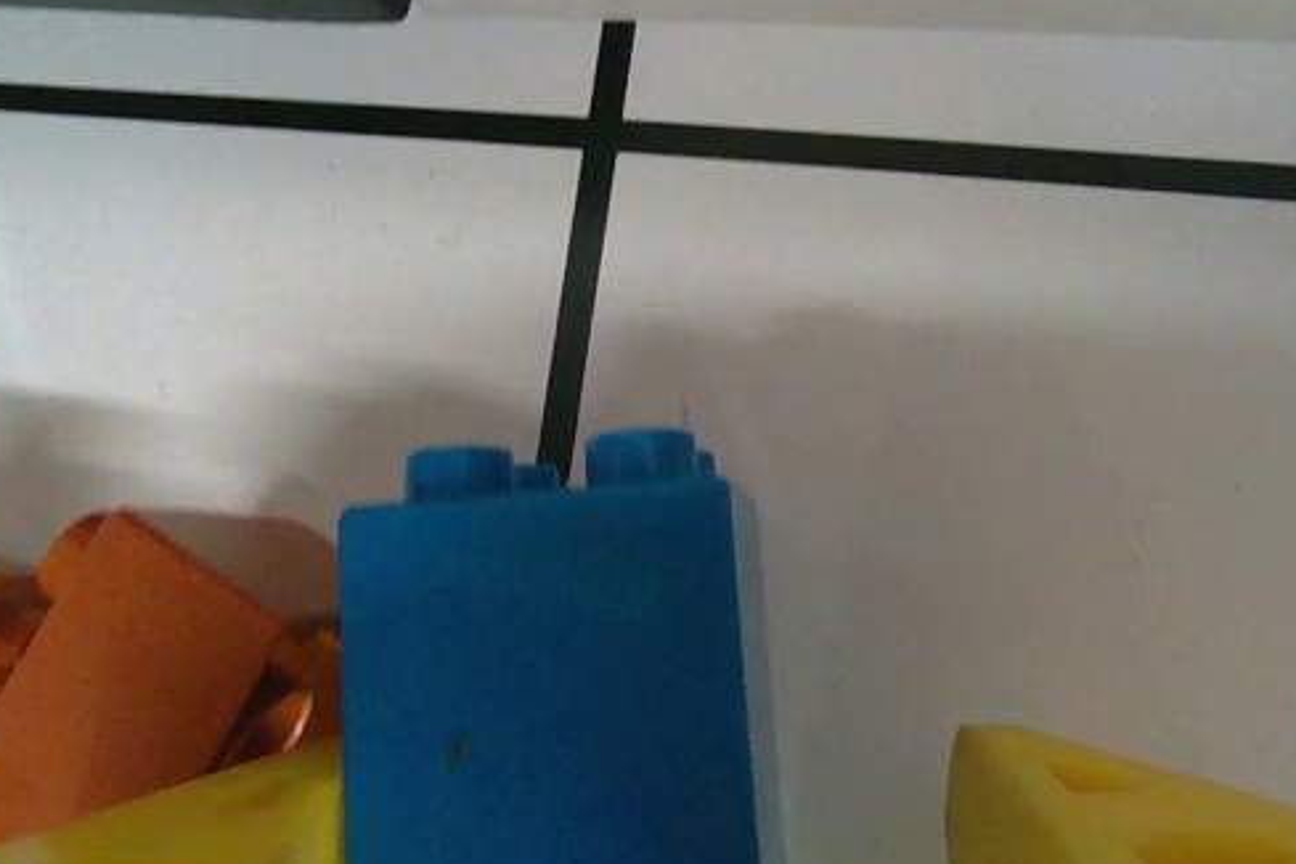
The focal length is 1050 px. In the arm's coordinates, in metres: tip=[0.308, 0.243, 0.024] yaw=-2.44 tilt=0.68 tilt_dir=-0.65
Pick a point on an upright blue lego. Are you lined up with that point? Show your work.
Upright blue lego: pixel (549, 738)
Going straight down, the gripper lands at: (663, 789)
Error right in the image ≈ -0.005 m
Error up in the image ≈ 0.006 m
Image right, in the arm's axes = (cos(yaw), sin(yaw)) = (cos(-2.44), sin(-2.44)) = (-0.764, -0.645)
Image up, in the arm's axes = (-sin(yaw), cos(yaw)) = (0.645, -0.764)
Move = error right × image right + error up × image up = -0.005 × (-0.764, -0.645) + 0.006 × (0.645, -0.764) = (0.008, -0.001) m
New position = tip + move = (0.308, 0.243) + (0.008, -0.001) = (0.316, 0.242) m
Distance to move = √(0.008² + (-0.001)²) = 0.008 m
Lined up (within 0.02 m)? 0.008 < 0.02, so yes
